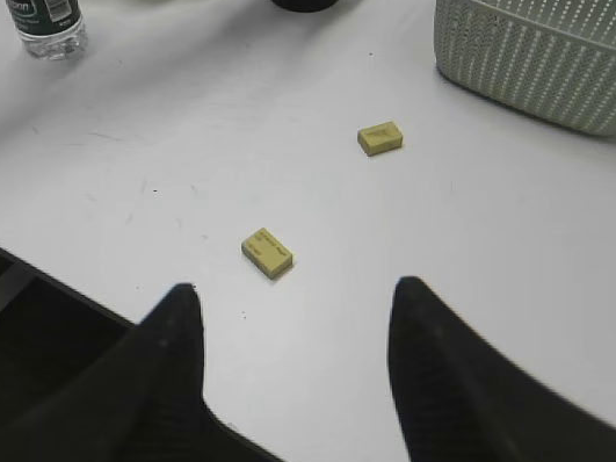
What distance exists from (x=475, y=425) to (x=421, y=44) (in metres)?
0.523

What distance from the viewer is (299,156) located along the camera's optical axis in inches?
17.89

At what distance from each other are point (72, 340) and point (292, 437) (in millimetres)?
870

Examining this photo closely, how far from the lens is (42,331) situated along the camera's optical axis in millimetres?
1085

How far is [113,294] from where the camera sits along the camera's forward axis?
1.240 feet

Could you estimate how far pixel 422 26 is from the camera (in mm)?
566

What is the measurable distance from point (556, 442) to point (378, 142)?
39.6cm

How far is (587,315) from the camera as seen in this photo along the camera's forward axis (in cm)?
37.4

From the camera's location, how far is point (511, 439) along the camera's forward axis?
0.068 metres

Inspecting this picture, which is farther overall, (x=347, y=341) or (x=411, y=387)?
(x=347, y=341)

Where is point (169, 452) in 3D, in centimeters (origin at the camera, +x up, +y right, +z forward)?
(-3.6, -2.3, 9.6)

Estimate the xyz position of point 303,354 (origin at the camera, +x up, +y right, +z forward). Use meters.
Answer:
(-0.076, -0.003, 0.354)

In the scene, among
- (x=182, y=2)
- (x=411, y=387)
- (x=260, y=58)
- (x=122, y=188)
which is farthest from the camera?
(x=182, y=2)

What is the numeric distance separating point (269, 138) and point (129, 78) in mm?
149

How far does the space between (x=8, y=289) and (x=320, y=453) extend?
0.995m

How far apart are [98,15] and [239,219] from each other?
301 millimetres

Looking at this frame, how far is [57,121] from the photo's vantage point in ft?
1.550

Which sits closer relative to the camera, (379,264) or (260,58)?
(379,264)

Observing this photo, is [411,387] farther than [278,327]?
No

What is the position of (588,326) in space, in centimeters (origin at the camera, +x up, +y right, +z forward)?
(-6.0, 17.8, 36.9)

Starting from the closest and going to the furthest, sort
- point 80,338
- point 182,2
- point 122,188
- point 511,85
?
point 122,188, point 511,85, point 182,2, point 80,338

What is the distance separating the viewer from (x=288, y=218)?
0.416 meters

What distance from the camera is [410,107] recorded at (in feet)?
1.617
